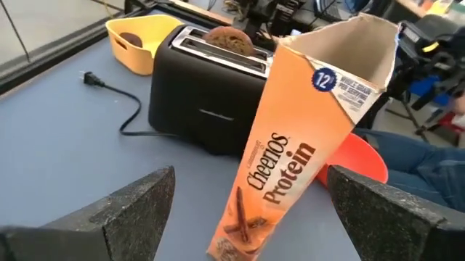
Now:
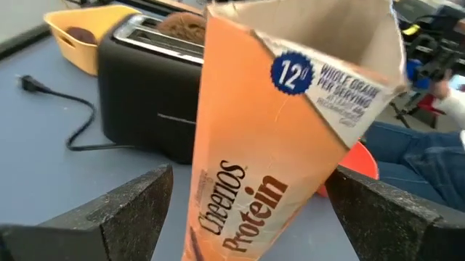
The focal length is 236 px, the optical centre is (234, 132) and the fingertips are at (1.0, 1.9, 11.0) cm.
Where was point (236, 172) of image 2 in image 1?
[281, 141]
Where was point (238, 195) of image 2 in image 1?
[281, 157]
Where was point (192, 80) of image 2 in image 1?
[230, 82]
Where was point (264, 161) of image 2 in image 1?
[302, 132]
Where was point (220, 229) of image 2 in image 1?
[263, 185]
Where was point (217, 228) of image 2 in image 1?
[261, 184]
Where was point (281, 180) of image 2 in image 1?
[311, 145]
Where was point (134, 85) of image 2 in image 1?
[182, 84]
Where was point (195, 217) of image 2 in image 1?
[244, 177]
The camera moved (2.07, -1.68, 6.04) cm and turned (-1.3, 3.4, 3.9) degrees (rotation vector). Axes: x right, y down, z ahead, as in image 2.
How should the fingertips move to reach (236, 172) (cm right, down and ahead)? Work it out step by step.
Same point in image 1: (281, 141)
Lens distortion: small
Without the rotation = (281, 141) rotated by (1.3, -3.4, -3.9) degrees = (267, 133)
Parallax in y = 133 - 172 = -39 px
Pixels from centre = 133 - 132 = 1 px
Depth = (focal length · move down - pixels from centre · move ahead) / parallax = (236 · (-1.68) - 1 · 6.04) / (-39) = (-396.48 - 6.04) / (-39) = -402.52 / (-39) = 10.3 cm
Right of the camera = (x - centre x) · depth / focal length = (236 - 234) · 10.3 / 236 = 0.1 cm
Down from the camera = (y - centre y) · depth / focal length = (172 - 132) · 10.3 / 236 = 1.7 cm
Offset = (right, down, depth) - fingertips = (0.1, 1.7, 10.3) - (1.0, 1.9, 11.0) = (-0.9, -0.2, -0.7) cm
Between the fingers? yes
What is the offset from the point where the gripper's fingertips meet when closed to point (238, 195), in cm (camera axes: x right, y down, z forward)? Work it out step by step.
Same point in image 1: (281, 157)
Lens distortion: small
Without the rotation = (281, 157) rotated by (1.3, -3.4, -3.9) degrees = (268, 149)
Parallax in y = 149 - 195 = -46 px
Pixels from centre = 149 - 132 = 17 px
Depth = (focal length · move down - pixels from centre · move ahead) / parallax = (236 · (-1.68) - 17 · 6.04) / (-46) = (-396.48 - 102.68) / (-46) = -499.16 / (-46) = 10.9 cm
Right of the camera = (x - centre x) · depth / focal length = (238 - 234) · 10.9 / 236 = 0.2 cm
Down from the camera = (y - centre y) · depth / focal length = (195 - 132) · 10.9 / 236 = 2.9 cm
Offset = (right, down, depth) - fingertips = (0.2, 2.9, 10.9) - (1.0, 1.9, 11.0) = (-0.8, 1.0, -0.1) cm
Between the fingers? yes
